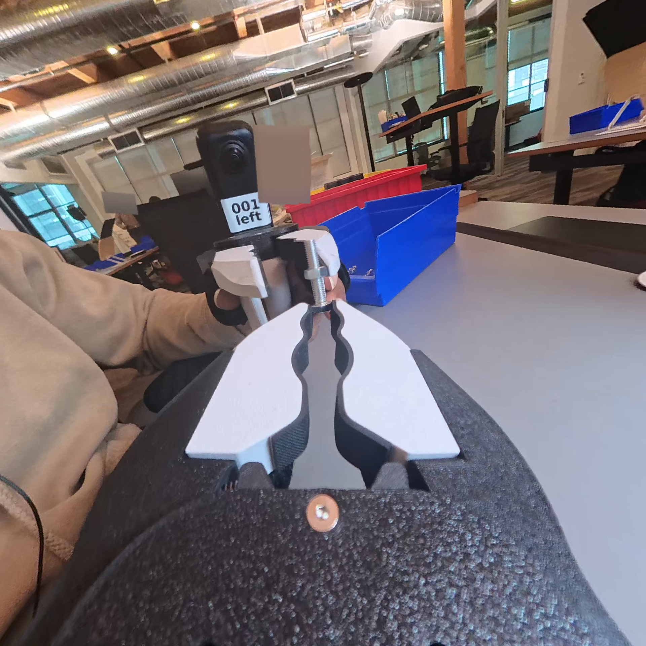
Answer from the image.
(1) How far does the camera sit from the grey desk @ [524, 349]?
Solution: 24.8 centimetres
(2) Distance, the silver metal bolt @ [317, 280] to the surface at [111, 372]?
Solution: 43.6 centimetres
(3) From this vantage point, how far off is the silver metal bolt @ [317, 280]?
Solution: 13.1 centimetres
(4) What's the camera depth reading for the surface at [143, 421]?
Solution: 42.4 centimetres
(5) I need the actual distance from the surface at [233, 445] to the grey desk @ [524, 349], not the on-screen one.
Solution: 27.6 centimetres
(6) In terms of depth, which comes first from the camera: the surface at [567, 76] or the surface at [362, 26]?
Solution: the surface at [567, 76]
(7) Please determine how far apart the surface at [495, 293] and the surface at [362, 26] are.
Solution: 627.0 centimetres
